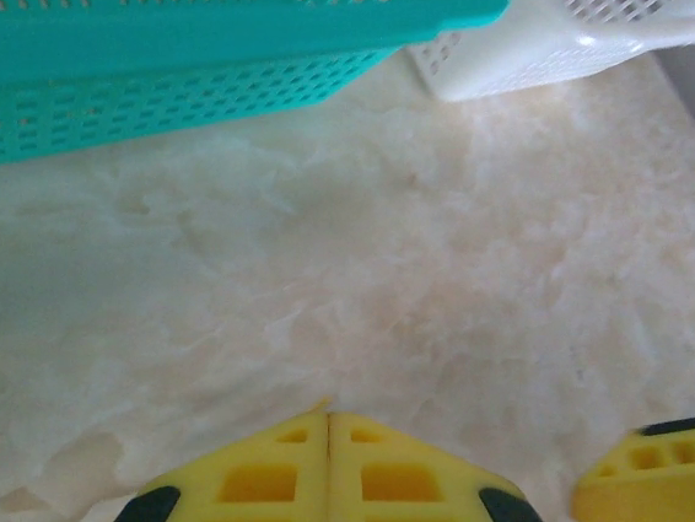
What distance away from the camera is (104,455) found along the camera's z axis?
16.9 cm

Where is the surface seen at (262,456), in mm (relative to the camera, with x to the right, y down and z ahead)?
(-13, 30, 73)

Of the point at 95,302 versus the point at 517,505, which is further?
the point at 95,302

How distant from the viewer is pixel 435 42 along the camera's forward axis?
0.291 metres

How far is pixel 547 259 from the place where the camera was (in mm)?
317

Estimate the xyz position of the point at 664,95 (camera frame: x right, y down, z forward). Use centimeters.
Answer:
(31.2, -16.3, 48.5)

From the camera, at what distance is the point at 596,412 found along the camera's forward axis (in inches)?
11.40

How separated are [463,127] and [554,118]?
101 millimetres

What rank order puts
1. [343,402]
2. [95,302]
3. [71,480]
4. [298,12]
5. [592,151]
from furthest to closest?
[592,151]
[343,402]
[95,302]
[71,480]
[298,12]

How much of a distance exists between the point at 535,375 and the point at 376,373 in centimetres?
10.5

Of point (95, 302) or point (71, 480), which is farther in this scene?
point (95, 302)

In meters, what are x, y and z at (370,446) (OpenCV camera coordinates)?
(0.004, 0.029, 0.076)

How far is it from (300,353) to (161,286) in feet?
0.219

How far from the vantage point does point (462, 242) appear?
287 mm

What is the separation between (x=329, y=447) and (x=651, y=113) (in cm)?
50.4

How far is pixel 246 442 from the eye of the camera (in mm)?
77

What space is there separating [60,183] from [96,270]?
41mm

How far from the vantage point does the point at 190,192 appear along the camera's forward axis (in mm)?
219

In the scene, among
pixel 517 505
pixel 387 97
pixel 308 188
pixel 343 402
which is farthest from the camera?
pixel 387 97

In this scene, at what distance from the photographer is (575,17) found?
8.57 inches

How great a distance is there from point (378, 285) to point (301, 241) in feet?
0.151

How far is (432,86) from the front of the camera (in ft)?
1.018

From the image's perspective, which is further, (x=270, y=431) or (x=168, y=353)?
(x=168, y=353)
